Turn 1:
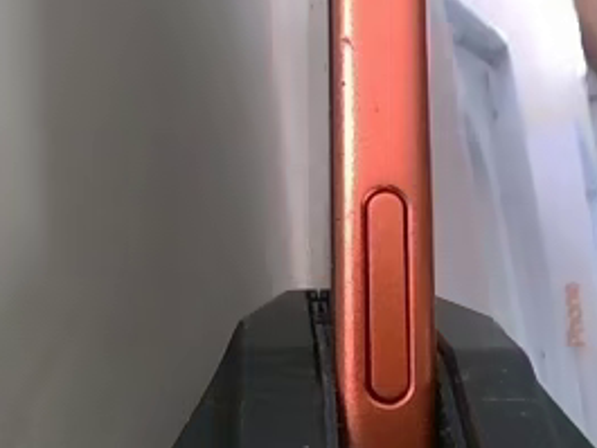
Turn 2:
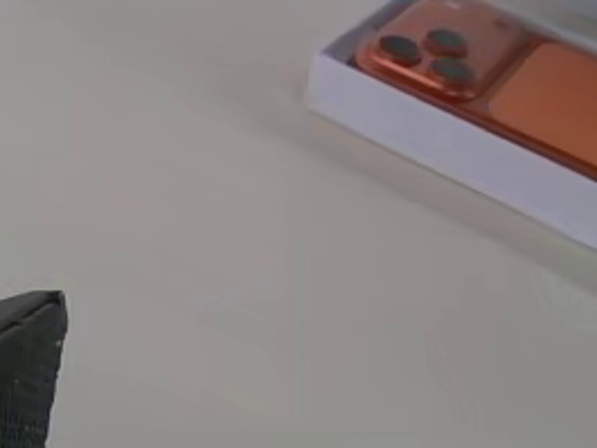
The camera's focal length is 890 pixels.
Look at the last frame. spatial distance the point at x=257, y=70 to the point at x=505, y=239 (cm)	10.6
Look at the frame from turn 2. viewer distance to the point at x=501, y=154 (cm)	27.1
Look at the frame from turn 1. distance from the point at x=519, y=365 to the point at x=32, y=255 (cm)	5.3
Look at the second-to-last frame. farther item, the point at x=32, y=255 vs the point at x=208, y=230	point at x=208, y=230
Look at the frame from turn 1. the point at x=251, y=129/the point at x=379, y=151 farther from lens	point at x=251, y=129
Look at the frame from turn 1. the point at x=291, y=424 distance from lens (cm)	6.8
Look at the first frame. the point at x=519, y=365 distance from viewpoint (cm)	7.6
